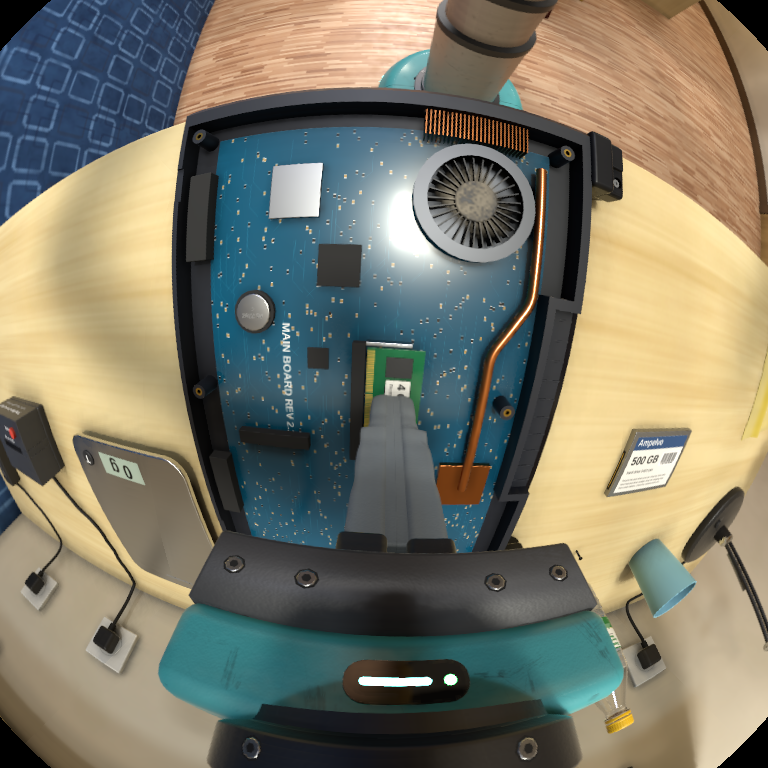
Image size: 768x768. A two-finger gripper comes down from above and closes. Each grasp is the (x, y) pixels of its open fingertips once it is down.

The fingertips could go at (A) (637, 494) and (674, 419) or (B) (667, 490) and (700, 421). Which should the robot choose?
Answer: A

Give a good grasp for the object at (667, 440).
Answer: [[632, 496], [668, 418]]

